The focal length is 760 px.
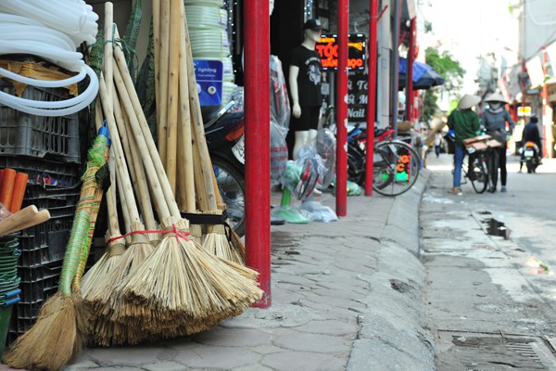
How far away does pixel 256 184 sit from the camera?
3.71 meters

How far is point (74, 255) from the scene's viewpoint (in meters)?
3.11

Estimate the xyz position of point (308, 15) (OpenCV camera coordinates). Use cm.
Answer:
(39, -219, 981)

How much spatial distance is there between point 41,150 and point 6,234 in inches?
19.4

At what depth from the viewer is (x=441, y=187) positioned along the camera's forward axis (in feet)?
49.6

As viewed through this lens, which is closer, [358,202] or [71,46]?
[71,46]

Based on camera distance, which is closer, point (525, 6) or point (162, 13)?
point (162, 13)

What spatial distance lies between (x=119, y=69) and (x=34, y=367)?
1.48 m

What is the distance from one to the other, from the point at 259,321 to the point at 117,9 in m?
2.52

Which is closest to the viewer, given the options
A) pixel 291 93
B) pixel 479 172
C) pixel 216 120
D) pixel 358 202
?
pixel 216 120

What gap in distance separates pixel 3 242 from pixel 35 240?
32cm

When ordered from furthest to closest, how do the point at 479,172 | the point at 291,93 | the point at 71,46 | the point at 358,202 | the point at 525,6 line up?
the point at 525,6 > the point at 479,172 > the point at 358,202 > the point at 291,93 > the point at 71,46

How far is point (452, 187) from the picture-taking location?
14055mm

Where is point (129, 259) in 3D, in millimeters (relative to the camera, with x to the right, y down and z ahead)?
(-613, 303, 3145)

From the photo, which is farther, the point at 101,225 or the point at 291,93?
the point at 291,93

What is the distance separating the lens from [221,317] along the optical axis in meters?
3.03

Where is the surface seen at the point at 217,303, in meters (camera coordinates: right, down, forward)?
(-0.23, 0.46, 2.94)

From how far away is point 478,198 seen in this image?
1220cm

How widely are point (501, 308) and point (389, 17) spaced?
1469 centimetres

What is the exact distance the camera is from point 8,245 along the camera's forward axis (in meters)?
2.74

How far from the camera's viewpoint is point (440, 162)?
102 feet

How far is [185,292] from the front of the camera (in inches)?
114

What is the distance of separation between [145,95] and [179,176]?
24.1 inches
